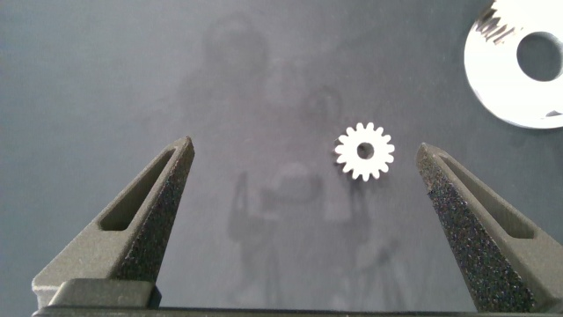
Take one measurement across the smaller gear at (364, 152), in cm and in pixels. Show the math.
Real size ≈ 4.7 cm
Opposite edges: (346, 131), (383, 172)
Size in pixels = √((383 - 346)² + (172 - 131)²) = 55 px
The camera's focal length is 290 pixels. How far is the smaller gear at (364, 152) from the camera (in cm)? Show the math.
Distance = focal length × real size / size in pixels = 290 × 4.7 / 55 = 24.8 cm
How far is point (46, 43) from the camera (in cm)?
28.3
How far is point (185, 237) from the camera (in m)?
0.272
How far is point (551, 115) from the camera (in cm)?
26.5
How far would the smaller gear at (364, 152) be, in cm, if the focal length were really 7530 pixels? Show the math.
Distance = focal length × real size / size in pixels = 7530 × 4.7 / 55 = 643.5 cm
